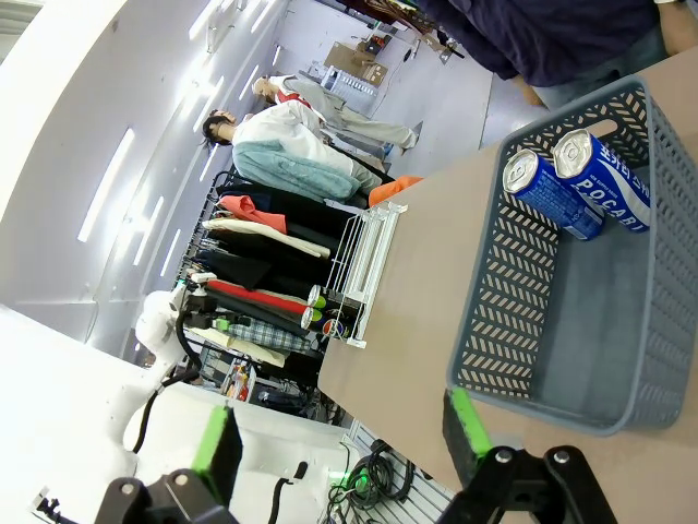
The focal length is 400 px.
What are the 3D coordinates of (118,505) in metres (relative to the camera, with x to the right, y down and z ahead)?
(-0.055, 0.057, 0.075)

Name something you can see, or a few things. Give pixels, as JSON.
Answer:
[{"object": "grey basket", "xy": [513, 295]}]

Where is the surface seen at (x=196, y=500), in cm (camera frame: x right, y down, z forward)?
(-3.5, 5.4, 8.0)

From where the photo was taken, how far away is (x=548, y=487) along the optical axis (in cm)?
8.5

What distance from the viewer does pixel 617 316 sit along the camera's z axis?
35.2cm

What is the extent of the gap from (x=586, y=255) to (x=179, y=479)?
49.1cm

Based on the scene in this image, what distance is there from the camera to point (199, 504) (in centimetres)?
7.9

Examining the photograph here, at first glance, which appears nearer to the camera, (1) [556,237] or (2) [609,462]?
(2) [609,462]

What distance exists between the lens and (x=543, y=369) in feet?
1.424

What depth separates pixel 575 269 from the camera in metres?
0.442

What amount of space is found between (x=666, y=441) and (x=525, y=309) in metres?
0.233

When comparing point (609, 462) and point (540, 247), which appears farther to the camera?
point (540, 247)

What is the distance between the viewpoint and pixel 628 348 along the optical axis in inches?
13.09

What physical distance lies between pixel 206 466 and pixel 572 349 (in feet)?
1.431

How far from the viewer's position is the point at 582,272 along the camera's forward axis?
1.402 feet

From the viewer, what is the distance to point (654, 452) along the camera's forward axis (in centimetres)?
27.0

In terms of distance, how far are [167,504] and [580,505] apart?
3.97 inches
